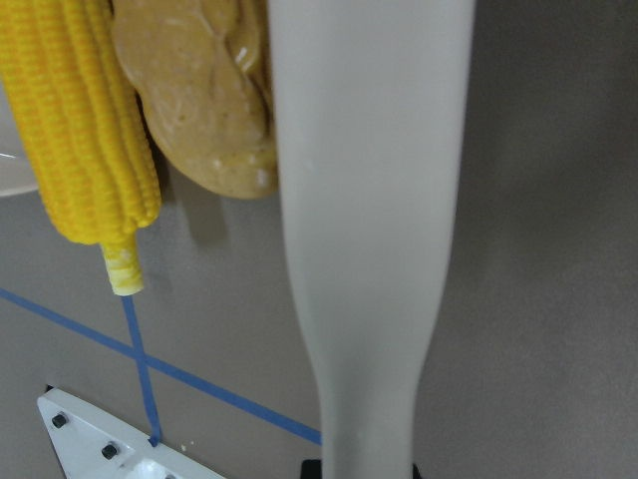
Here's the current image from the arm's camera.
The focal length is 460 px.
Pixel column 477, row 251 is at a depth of 16.1 cm.
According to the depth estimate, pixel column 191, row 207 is 22.3 cm from the camera.
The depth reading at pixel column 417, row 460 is 21.7 cm.
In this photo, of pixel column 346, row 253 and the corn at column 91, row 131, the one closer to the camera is pixel column 346, row 253.
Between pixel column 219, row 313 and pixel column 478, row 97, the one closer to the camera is pixel column 478, row 97.
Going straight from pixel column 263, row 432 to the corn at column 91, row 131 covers 18.7 cm.
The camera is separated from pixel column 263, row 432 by 26.9 cm.
